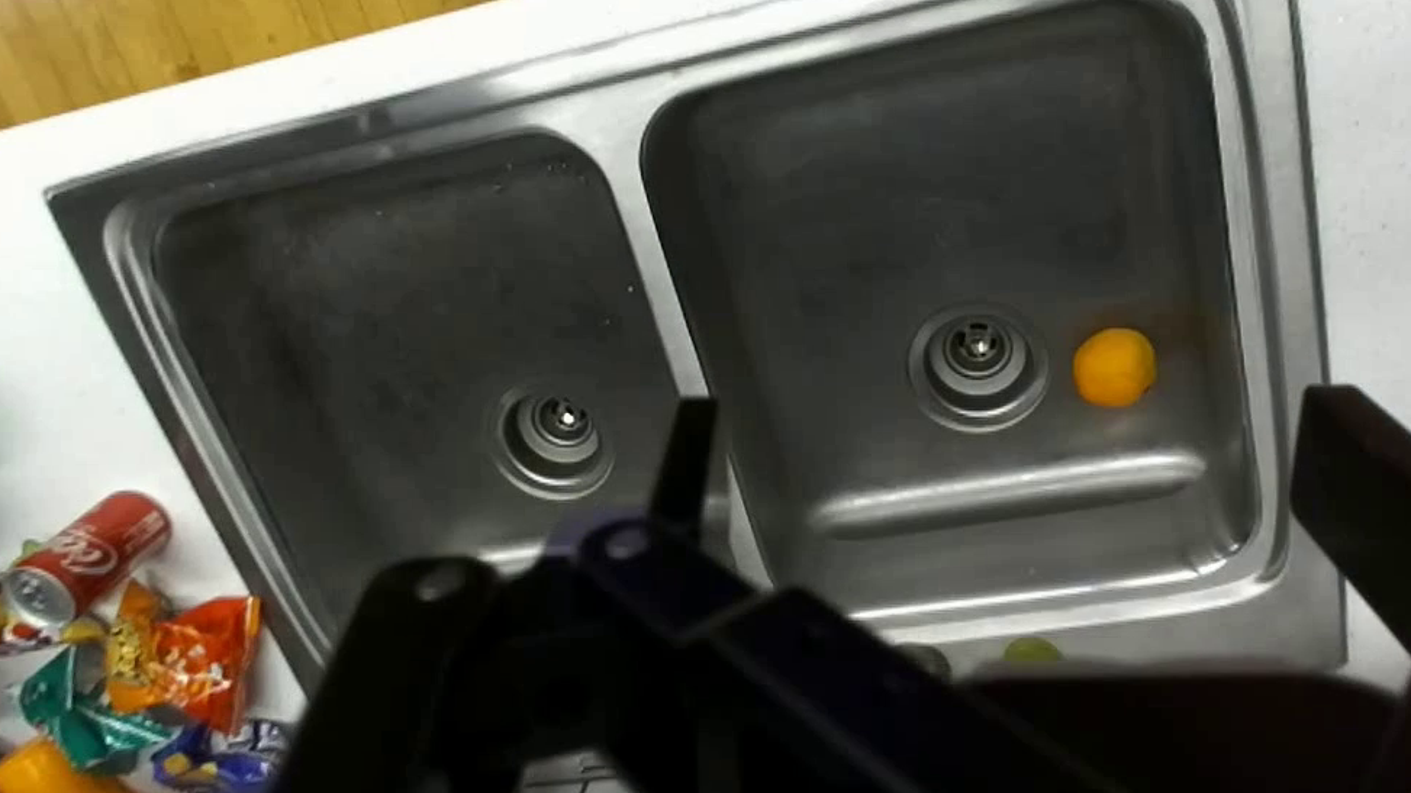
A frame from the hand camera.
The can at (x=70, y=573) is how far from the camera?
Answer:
0.758 meters
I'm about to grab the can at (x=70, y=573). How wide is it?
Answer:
0.055 meters
